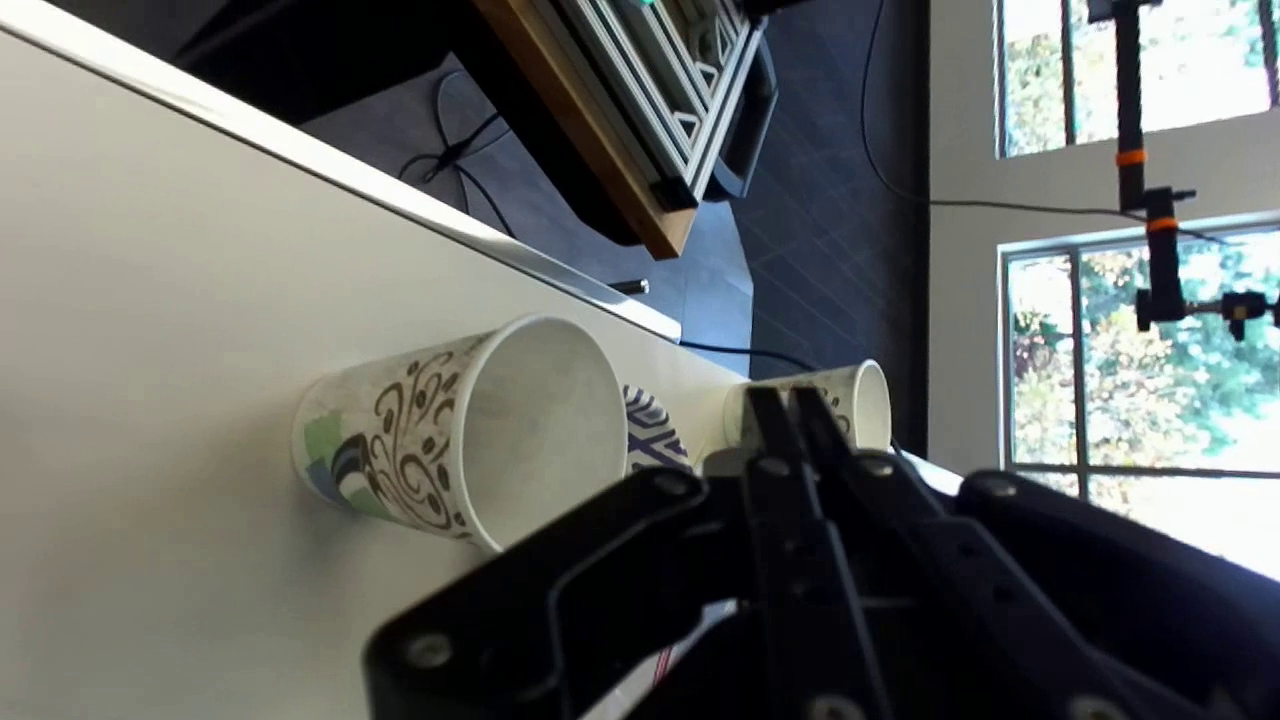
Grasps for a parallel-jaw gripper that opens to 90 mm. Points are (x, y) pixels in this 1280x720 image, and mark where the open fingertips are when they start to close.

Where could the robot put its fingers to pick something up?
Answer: [[521, 310], [523, 535]]

